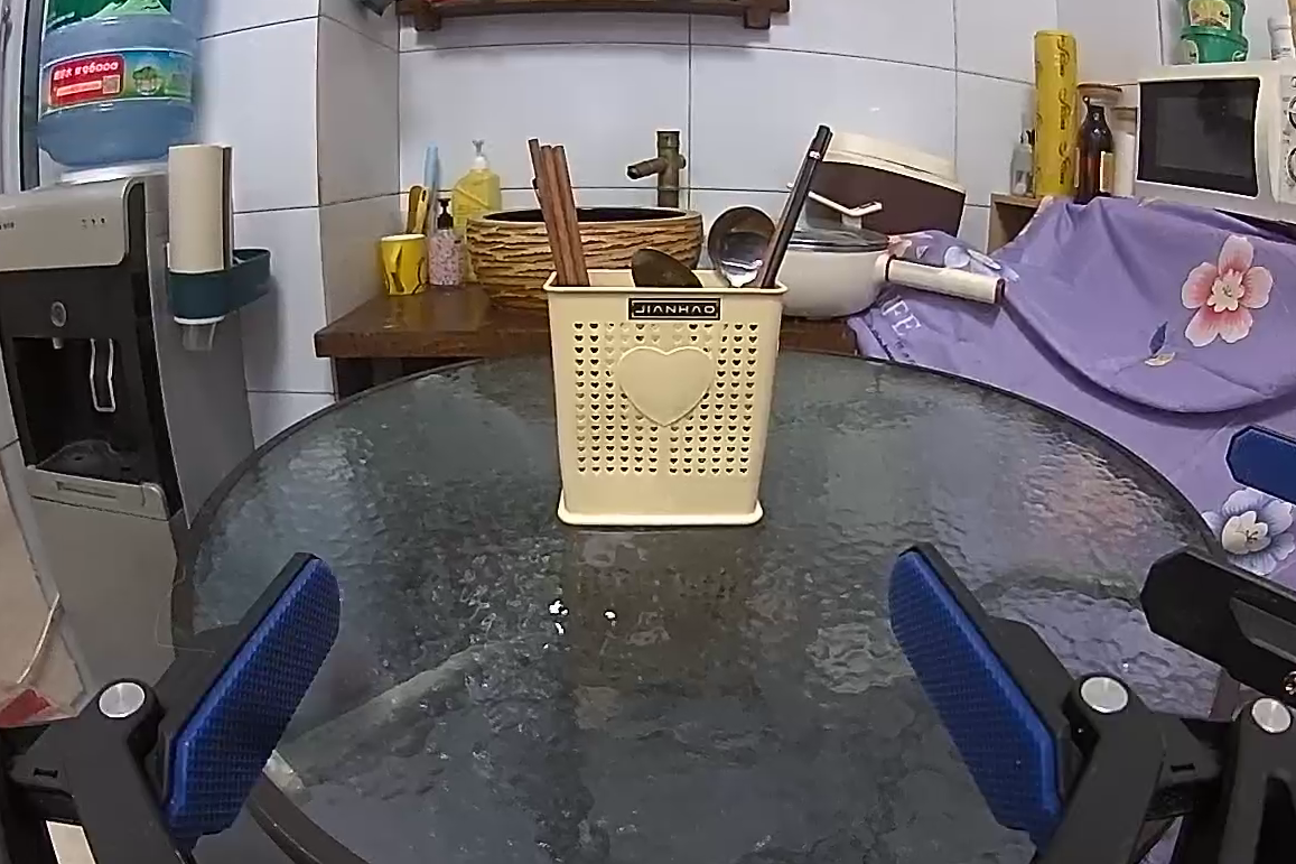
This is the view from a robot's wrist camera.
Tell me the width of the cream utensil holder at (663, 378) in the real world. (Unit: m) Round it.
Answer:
~0.13 meters
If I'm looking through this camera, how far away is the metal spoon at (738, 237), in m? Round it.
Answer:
~0.44 meters
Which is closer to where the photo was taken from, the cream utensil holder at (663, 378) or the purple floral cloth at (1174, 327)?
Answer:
The cream utensil holder
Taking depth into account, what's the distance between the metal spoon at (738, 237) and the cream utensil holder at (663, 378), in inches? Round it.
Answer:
~4 inches
